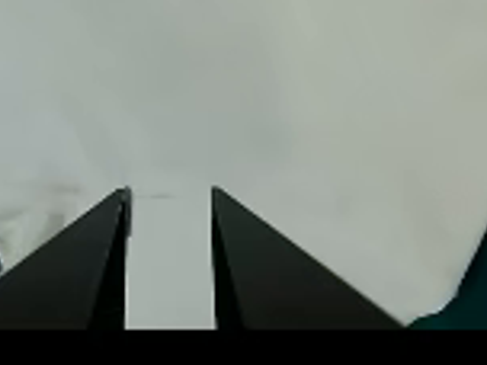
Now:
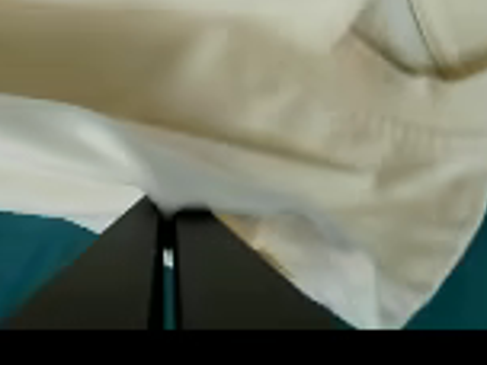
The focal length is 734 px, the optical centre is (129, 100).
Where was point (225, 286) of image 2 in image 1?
on the gripper
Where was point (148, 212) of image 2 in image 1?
on the gripper
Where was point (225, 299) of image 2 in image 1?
on the gripper
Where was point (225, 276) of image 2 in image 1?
on the gripper
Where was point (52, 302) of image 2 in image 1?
on the gripper
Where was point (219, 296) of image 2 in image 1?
on the gripper
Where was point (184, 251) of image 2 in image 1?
on the gripper
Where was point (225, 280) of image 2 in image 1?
on the gripper
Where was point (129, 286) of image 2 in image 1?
on the gripper
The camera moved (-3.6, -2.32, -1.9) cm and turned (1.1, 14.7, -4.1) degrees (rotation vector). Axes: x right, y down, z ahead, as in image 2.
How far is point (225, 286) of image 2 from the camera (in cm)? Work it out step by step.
In image 1: it moves with the camera, so can't triangulate
Depth ≈ 11.6 cm
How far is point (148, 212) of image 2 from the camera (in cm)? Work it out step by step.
In image 1: it moves with the camera, so can't triangulate
Depth ≈ 15.0 cm
